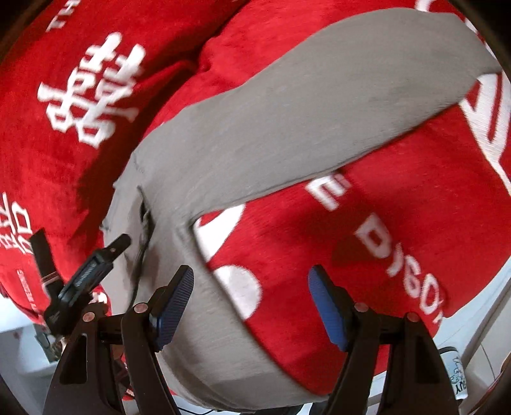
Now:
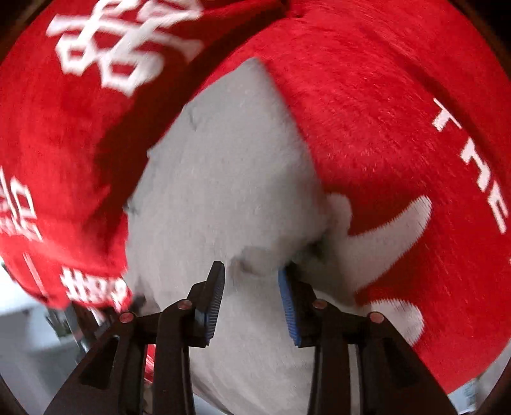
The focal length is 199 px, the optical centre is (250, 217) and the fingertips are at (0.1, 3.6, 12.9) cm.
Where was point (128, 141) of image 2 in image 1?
[99, 178]
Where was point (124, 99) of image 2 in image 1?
[93, 150]
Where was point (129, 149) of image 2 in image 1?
[100, 184]
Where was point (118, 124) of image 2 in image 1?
[91, 167]
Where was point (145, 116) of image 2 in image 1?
[108, 161]
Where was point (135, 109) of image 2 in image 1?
[100, 157]
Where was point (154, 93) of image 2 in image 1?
[111, 146]
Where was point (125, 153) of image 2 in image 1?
[98, 186]
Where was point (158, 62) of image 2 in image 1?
[111, 125]
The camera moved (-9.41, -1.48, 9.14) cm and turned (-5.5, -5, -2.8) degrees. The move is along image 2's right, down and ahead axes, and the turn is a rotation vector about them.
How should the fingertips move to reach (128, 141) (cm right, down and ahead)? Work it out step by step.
Match in image 1: (99, 178)
Lens distortion: noticeable, but triangulation still works here
Without the rotation = (99, 178) rotated by (5.5, 5, 2.8) degrees = (124, 154)
Shift in y = 154 - 141 = 13 px
Pixels from centre = 154 - 217 = -63 px
Depth = (focal length * move down - pixels from centre * move ahead) / shift = (199 * (-1.48) - (-63) * 9.14) / 13 = (-294.52 - (-575.82)) / 13 = 281.3 / 13 = 21.6 cm
Right of the camera ~ -16.4 cm
Down from the camera ~ -10.3 cm
From the fingertips = (right, down, depth) - fingertips = (-16.4, -10.3, 21.6) - (0.1, 3.6, 12.9) = (-16.5, -13.9, 8.7) cm
Is that point where the fingertips would close? no
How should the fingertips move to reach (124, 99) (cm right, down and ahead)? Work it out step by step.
Match in image 1: (93, 150)
Lens distortion: too large to triangulate
Estimated depth ~ 16.1 cm
Right of the camera ~ -14.2 cm
Down from the camera ~ -13.4 cm
From the fingertips = (right, down, depth) - fingertips = (-14.2, -13.4, 16.1) - (0.1, 3.6, 12.9) = (-14.3, -17.0, 3.2) cm
Is that point where the fingertips would close? no
